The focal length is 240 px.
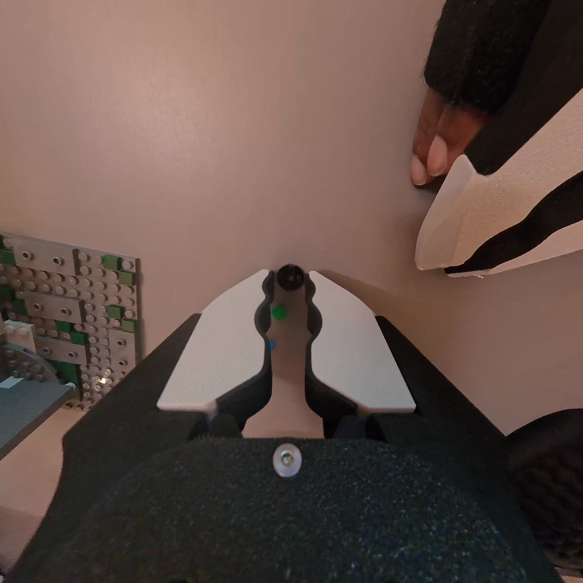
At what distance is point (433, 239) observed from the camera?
9.8cm

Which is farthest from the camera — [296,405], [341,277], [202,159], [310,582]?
[296,405]

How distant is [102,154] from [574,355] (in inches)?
12.11

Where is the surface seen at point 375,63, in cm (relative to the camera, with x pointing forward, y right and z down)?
(10.9, 3.8, -10.2)

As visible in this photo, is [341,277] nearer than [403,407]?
No

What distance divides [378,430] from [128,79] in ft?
0.56

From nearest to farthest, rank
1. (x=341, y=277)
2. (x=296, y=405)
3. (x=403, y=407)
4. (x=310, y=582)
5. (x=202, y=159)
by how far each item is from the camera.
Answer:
(x=310, y=582)
(x=403, y=407)
(x=202, y=159)
(x=341, y=277)
(x=296, y=405)

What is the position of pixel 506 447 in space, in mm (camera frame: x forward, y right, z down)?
(185, 163, 118)

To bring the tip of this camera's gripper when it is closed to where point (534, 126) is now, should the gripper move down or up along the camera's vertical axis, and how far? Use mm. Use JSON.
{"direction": "up", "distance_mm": 30}

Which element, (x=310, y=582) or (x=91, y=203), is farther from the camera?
(x=91, y=203)

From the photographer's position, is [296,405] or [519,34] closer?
[519,34]

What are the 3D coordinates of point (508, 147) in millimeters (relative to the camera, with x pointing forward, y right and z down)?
(62, 55, -37)

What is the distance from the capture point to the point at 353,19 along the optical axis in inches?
4.11

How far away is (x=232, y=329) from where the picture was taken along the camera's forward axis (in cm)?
8.7

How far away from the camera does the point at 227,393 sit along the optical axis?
0.214 feet

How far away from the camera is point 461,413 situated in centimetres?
6.2

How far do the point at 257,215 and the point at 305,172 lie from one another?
3.3cm

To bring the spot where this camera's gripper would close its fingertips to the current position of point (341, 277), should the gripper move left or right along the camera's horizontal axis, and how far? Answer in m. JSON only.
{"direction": "right", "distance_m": 0.031}

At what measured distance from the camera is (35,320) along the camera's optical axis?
0.507 ft

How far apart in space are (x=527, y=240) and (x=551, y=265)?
7.7 cm

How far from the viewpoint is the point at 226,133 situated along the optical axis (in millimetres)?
121

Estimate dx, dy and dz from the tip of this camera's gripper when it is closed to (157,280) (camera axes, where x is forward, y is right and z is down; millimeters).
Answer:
(6, -81, 3)

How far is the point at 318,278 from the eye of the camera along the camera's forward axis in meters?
0.12

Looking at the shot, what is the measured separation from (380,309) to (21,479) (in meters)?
0.34

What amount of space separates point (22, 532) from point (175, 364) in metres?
0.37

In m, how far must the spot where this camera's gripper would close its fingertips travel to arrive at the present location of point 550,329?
0.17

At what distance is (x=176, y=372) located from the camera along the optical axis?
71mm
